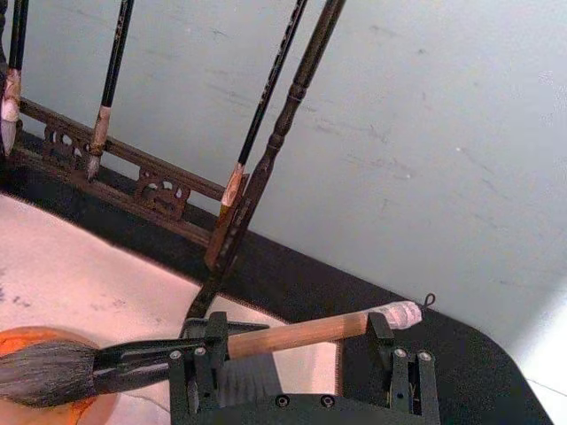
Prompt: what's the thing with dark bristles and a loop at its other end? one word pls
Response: Brush

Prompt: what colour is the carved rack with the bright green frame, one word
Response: Brown

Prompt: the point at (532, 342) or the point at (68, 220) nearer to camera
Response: The point at (68, 220)

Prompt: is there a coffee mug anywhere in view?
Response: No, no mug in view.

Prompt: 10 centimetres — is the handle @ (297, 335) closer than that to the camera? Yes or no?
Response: No

